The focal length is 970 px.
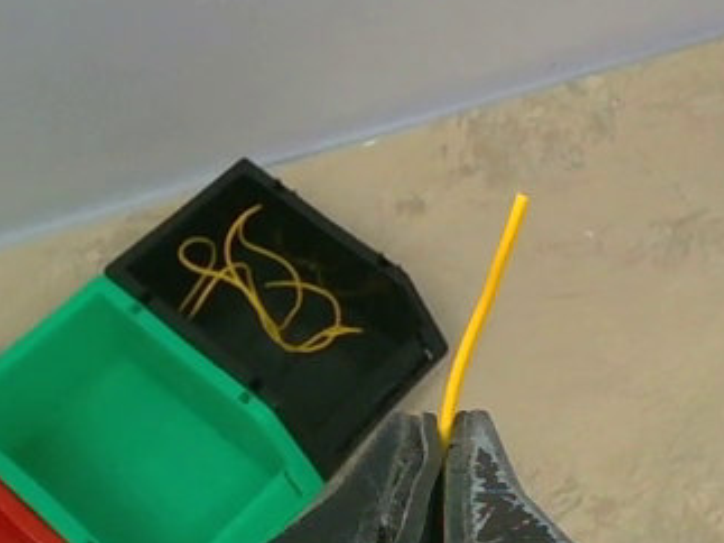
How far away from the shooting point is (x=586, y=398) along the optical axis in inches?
25.56

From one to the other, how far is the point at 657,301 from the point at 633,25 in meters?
0.255

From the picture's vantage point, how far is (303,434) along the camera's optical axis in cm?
58.9

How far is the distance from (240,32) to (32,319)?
0.780 ft

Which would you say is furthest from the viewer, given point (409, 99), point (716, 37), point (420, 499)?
point (716, 37)

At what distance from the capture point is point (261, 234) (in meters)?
0.682

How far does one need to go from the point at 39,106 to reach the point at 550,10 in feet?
1.232

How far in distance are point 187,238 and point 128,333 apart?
0.070 metres

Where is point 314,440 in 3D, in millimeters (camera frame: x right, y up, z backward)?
(-26, -101, -583)

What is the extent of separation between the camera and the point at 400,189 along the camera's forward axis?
741 millimetres

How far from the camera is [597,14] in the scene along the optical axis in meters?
0.764

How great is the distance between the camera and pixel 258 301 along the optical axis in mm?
663

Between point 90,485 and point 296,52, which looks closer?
point 90,485

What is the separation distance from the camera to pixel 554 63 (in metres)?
0.797

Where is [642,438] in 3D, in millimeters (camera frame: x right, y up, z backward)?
(190, -113, -632)

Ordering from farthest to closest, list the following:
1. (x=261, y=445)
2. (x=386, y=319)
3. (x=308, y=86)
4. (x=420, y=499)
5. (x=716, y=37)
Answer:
(x=716, y=37) → (x=308, y=86) → (x=386, y=319) → (x=261, y=445) → (x=420, y=499)

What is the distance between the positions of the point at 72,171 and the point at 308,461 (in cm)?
26.9

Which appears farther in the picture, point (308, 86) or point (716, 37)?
point (716, 37)

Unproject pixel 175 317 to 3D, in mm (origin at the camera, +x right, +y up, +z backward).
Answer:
(-108, -27, -593)

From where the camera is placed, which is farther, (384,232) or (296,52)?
(384,232)

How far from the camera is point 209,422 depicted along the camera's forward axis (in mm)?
633

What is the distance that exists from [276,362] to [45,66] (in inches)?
9.13

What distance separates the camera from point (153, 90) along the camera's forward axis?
2.158ft
